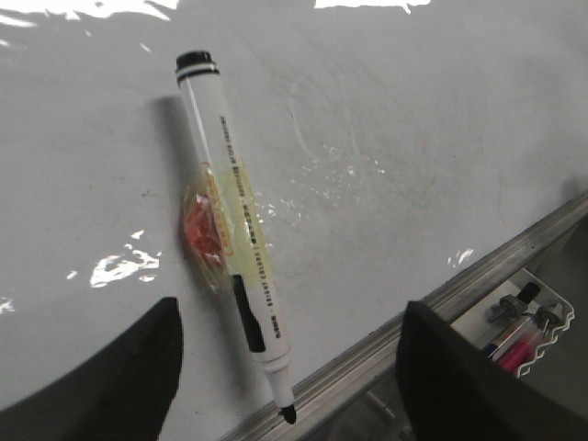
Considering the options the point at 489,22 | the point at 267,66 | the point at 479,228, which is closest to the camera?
the point at 267,66

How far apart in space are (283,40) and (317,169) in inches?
2.49

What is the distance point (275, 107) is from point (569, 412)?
16.6 centimetres

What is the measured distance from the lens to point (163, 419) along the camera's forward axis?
9.9cm

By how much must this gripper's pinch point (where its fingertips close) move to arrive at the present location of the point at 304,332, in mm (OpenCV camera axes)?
(5, 25, 87)

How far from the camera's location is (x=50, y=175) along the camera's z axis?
5.86 inches

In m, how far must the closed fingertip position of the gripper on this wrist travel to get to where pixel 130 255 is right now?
0.074

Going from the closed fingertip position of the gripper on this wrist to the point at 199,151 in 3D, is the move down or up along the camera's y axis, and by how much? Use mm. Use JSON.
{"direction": "up", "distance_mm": 52}

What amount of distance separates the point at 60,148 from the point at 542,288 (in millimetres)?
551

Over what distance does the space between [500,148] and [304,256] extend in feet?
0.666

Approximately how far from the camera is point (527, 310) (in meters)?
0.524

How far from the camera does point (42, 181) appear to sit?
0.147m

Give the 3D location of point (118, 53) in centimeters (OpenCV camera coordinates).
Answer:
(-6.5, -5.5, 16.8)

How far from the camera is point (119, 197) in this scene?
161 millimetres

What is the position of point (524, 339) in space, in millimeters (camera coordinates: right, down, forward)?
(242, 145, 483)

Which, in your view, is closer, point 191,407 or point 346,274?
point 191,407

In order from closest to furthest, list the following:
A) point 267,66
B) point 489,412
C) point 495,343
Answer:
point 489,412, point 267,66, point 495,343

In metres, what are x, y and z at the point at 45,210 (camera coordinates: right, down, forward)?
(-0.080, 0.003, 0.147)

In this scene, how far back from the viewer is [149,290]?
0.535 ft

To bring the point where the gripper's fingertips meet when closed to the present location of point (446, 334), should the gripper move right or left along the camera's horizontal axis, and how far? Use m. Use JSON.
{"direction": "right", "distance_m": 0.032}

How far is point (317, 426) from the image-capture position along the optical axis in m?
0.195

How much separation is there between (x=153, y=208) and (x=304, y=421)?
109mm

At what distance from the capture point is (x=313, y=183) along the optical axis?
21.7 cm

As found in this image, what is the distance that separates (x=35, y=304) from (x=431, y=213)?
209mm

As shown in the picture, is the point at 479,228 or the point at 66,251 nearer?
the point at 66,251

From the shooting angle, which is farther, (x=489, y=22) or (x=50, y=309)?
(x=489, y=22)

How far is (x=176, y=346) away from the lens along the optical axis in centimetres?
10.5
